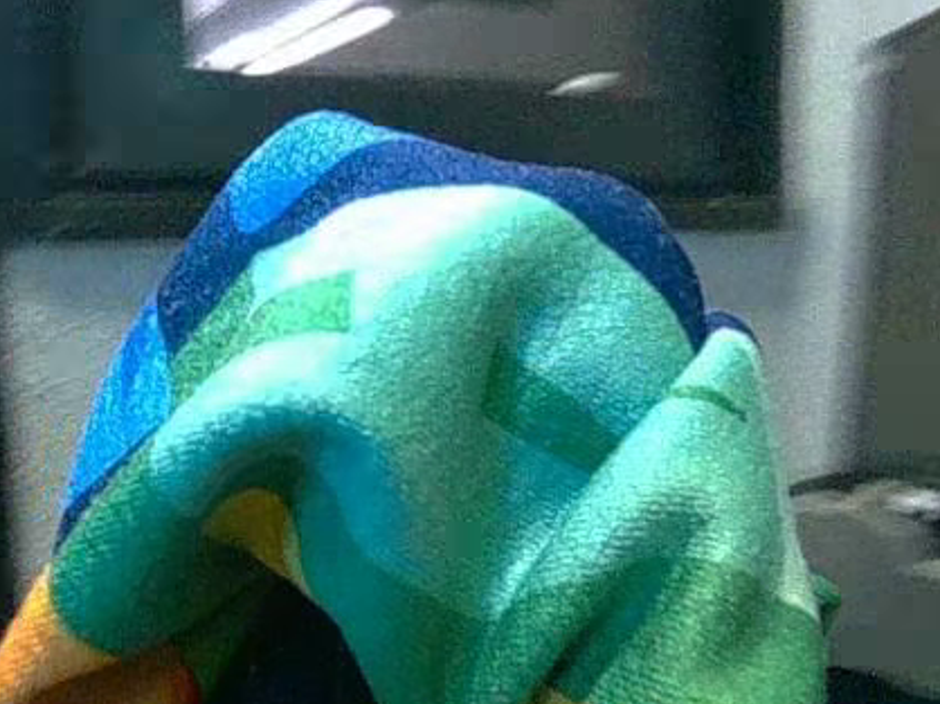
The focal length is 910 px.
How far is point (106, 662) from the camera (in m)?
0.070
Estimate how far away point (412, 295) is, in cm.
6.3
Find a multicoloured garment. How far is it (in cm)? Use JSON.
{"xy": [426, 385], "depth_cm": 6.1}
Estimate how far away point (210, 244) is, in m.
0.075
